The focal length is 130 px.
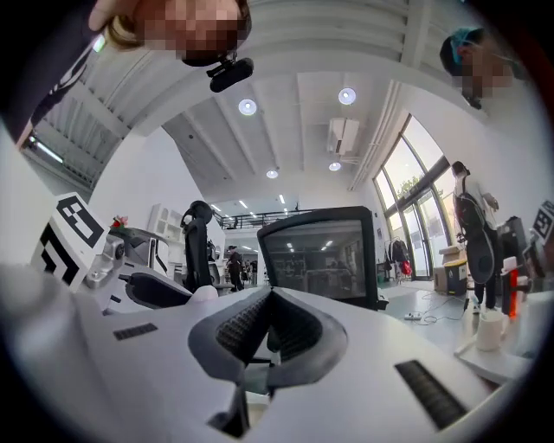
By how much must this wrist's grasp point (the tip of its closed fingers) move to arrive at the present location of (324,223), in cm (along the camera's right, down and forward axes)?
(16.9, -6.0, 30.6)

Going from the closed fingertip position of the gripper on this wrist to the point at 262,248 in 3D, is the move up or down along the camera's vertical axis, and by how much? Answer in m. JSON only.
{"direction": "down", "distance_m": 0.052}

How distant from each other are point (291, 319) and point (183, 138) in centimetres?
646.3

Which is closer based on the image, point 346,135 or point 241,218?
point 346,135

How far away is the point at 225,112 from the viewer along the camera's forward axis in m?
3.413

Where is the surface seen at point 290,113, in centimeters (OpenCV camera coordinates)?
(54.5, -388.9, 369.7)

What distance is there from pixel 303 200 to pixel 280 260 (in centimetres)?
563.8

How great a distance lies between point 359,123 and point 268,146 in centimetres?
362.1

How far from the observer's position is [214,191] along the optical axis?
6.505 m

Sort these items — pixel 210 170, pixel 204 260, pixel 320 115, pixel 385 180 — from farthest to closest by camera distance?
pixel 210 170
pixel 385 180
pixel 320 115
pixel 204 260

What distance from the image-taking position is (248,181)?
627.2cm

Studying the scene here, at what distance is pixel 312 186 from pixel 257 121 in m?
3.592

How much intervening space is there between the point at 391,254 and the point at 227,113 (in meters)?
7.160

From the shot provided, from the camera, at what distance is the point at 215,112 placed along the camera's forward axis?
3430mm

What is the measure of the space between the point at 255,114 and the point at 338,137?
294.0 cm

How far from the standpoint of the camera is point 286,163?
5722 millimetres

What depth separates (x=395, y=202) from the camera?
359.5 cm

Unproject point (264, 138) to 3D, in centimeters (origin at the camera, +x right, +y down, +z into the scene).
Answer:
(-40.5, -349.3, 460.9)

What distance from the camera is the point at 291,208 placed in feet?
20.730

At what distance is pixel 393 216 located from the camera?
3.818 meters

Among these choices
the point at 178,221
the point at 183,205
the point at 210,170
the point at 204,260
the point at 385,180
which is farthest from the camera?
the point at 210,170

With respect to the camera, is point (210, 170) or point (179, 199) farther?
point (210, 170)

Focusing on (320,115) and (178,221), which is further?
(320,115)

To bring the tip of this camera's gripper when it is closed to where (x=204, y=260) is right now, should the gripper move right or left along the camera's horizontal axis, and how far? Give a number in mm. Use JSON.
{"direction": "left", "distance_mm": 307}

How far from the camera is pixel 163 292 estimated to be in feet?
0.433

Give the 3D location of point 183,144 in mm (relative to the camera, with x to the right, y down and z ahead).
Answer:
(-3780, -3389, 4229)

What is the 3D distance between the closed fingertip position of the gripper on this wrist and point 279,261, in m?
0.451
